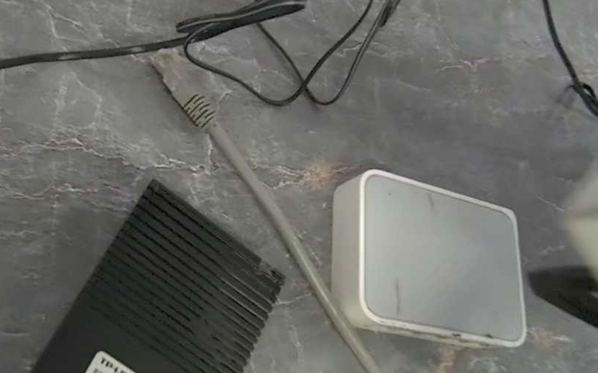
### How far into the scene is the black ribbed switch at <140, 319>, counting from the camera?
17.1 centimetres

### Work out how far point <426, 18> is from the camera's viewpoint.
34.5 centimetres

### Let me know the depth of point <292, 354>.
22.8 centimetres

### Find which of point <77, 286> and point <574, 339> lies farther from the camera.
point <574, 339>

### distance camera point <225, 164>
23.6 centimetres

### From where this photo was taken, how far away is point <224, 103>?
24.5 centimetres

### From where this photo was taken, how far away is point <136, 284>?
17.3 centimetres

